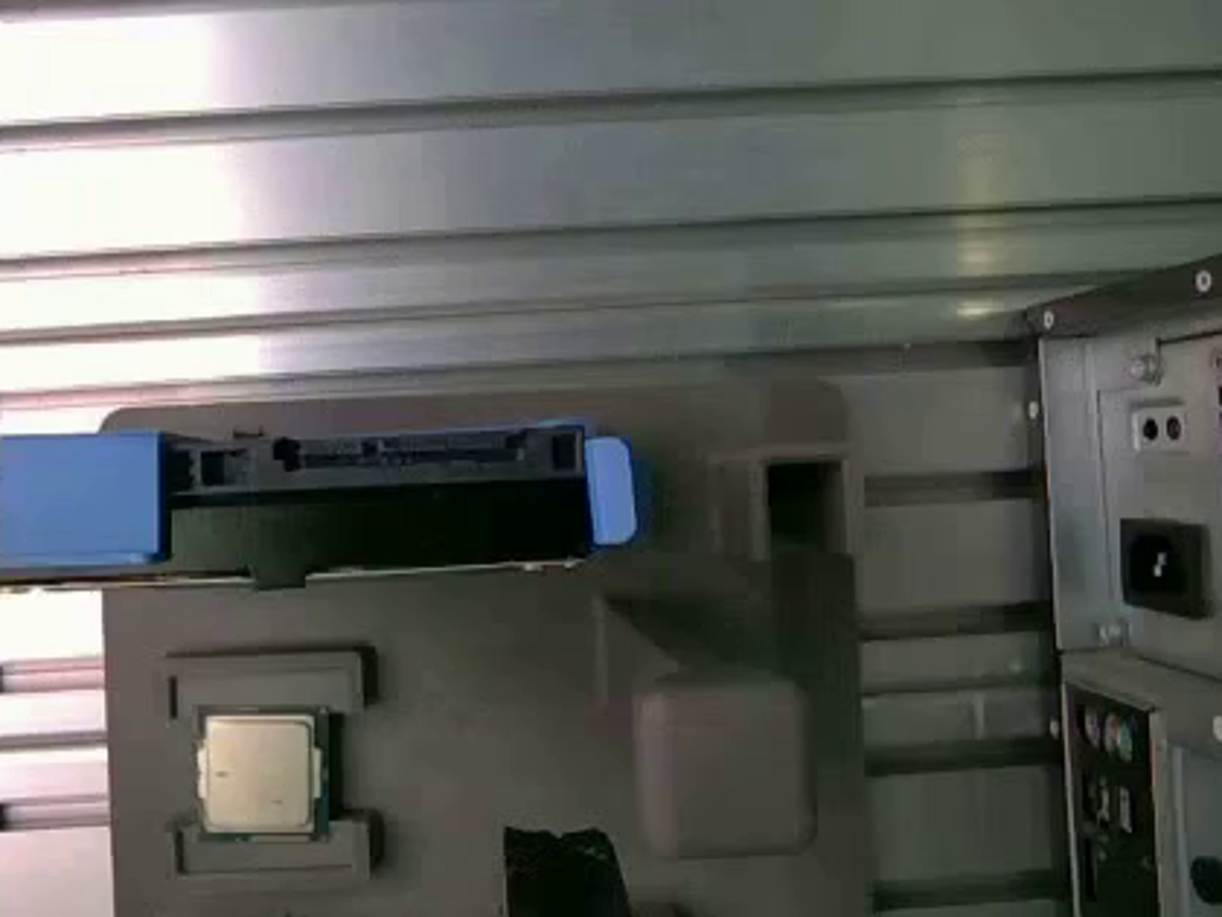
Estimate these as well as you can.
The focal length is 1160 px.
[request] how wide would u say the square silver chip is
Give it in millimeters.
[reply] about 34 millimeters
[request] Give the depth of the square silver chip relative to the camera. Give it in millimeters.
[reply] about 312 millimeters
